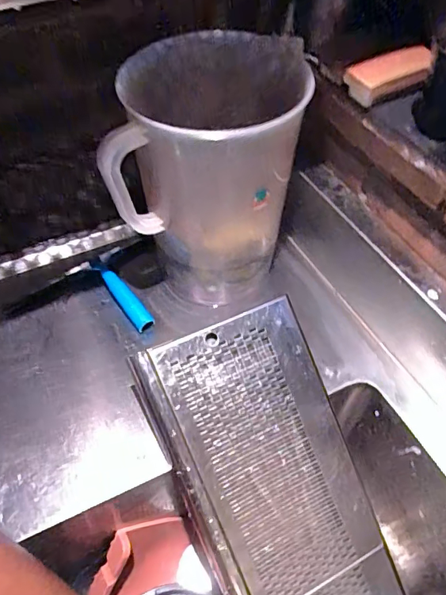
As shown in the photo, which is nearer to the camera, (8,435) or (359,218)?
(8,435)

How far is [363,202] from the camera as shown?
1.977 feet

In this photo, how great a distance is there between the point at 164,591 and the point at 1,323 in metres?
0.462

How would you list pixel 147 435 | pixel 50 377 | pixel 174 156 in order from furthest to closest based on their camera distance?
pixel 50 377 > pixel 147 435 > pixel 174 156

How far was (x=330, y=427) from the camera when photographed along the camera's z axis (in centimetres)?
53.4

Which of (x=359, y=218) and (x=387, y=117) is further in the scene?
(x=359, y=218)

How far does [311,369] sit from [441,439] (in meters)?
0.179

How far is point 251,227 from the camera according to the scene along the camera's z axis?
1.991 feet

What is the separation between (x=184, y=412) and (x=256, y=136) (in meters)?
0.286

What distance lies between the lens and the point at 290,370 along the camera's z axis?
529 millimetres

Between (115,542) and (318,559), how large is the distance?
257mm

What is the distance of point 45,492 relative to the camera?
1.545 ft

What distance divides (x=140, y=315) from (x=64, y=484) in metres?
0.228

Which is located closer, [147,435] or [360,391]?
[147,435]

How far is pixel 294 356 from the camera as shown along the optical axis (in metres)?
0.531

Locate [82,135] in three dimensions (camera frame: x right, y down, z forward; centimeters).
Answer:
(-19.2, -21.4, 64.5)

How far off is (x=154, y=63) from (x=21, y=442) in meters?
0.474

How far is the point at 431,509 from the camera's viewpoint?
0.635 metres

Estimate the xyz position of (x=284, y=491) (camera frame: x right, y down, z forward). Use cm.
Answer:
(7.1, 22.7, 50.5)

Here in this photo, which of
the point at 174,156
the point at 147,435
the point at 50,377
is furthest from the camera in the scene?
the point at 50,377

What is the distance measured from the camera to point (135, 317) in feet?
1.967

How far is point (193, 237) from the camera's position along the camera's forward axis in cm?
61.6

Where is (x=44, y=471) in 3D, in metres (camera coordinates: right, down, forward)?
(-0.203, 0.198, 0.486)
